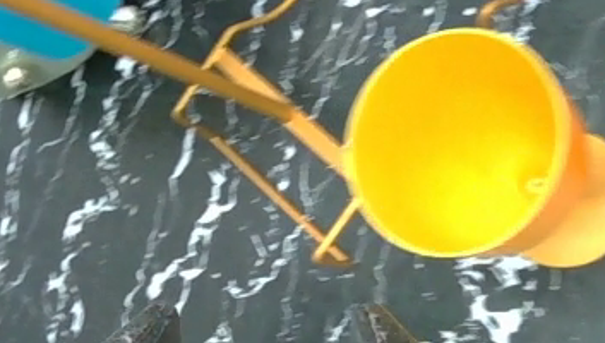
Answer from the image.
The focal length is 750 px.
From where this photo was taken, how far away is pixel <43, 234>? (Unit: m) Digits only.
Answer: 0.630
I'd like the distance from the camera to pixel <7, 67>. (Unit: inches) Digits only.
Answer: 22.9
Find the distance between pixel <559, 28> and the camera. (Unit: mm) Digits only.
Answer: 424
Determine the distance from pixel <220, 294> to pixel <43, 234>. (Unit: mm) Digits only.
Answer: 199
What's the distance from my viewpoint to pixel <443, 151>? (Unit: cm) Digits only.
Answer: 32.6
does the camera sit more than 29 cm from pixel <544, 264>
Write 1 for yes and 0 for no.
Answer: 1
